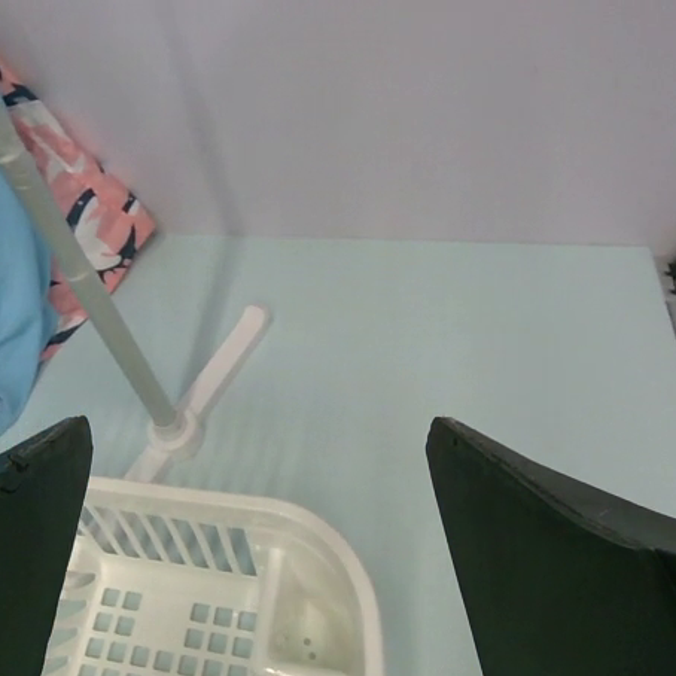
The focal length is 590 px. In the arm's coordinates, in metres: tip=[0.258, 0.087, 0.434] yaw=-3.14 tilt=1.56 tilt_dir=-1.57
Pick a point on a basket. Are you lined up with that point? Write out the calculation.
Basket: pixel (224, 603)
Where the gripper would land if lowered straight down: (331, 671)
Gap right in the image: about -0.096 m
Gap up in the image: about 0.074 m
Image right, in the arm's axes = (cos(yaw), sin(yaw)) = (cos(-3.14), sin(-3.14)) = (-1.000, -0.002)
Image up, in the arm's axes = (-sin(yaw), cos(yaw)) = (0.002, -1.000)
Move = gap right * image right + gap up * image up = -0.096 * (-1.000, -0.002) + 0.074 * (0.002, -1.000) = (0.096, -0.074) m
New position = tip + move = (0.258, 0.087) + (0.096, -0.074) = (0.354, 0.013) m
Length of the move = sqrt(0.096^2 + (-0.074)^2) = 0.121 m
Lined up (within 0.02 m)? 0.121 >= 0.02, so no
